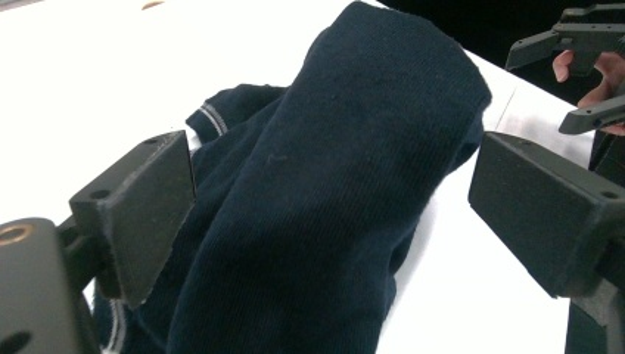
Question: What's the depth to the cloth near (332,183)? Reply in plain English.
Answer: The z-distance from the camera to the cloth near (332,183) is 119 millimeters.

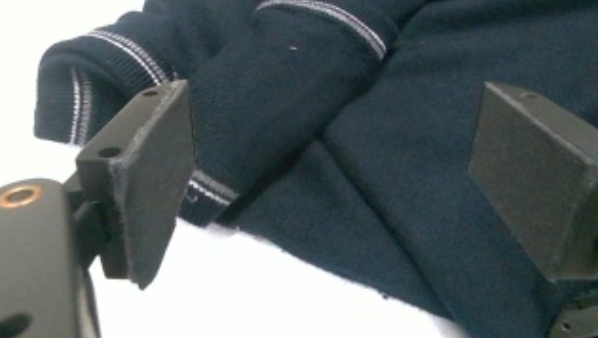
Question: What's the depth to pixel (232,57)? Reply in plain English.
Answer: The z-distance from the camera to pixel (232,57) is 207 millimeters.

